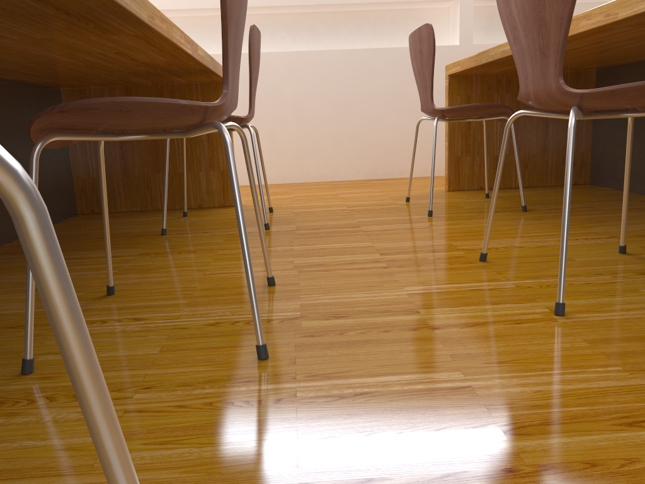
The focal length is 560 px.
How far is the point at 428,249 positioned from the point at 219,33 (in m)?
2.56

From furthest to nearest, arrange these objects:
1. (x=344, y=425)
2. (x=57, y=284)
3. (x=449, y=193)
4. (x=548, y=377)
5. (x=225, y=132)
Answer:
(x=449, y=193)
(x=225, y=132)
(x=548, y=377)
(x=344, y=425)
(x=57, y=284)

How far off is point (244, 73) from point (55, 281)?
3.35m

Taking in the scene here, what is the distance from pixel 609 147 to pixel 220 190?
5.99 feet

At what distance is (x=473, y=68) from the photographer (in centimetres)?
235

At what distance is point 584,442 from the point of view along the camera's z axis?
2.01ft

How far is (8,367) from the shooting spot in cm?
88

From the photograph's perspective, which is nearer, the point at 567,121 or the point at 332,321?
the point at 332,321

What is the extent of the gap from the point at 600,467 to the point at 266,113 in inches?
122

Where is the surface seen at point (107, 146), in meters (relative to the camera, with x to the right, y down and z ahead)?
(-0.96, -0.43, 2.49)

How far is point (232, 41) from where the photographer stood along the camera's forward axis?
2.92ft

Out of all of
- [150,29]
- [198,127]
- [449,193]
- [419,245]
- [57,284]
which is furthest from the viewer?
[449,193]

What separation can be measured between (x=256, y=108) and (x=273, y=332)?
8.68 ft

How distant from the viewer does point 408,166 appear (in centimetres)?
355

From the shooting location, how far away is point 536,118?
2.73 metres

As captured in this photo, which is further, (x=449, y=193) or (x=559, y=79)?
(x=449, y=193)

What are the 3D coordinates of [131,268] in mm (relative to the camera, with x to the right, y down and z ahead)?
(-511, 70, 1492)

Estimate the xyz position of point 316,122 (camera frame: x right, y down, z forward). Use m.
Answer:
(-0.04, -0.74, 3.46)

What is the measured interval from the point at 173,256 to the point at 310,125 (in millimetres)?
2035

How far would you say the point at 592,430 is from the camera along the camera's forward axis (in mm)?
635

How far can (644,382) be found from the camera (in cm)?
74

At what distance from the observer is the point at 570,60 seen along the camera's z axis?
2.18 metres
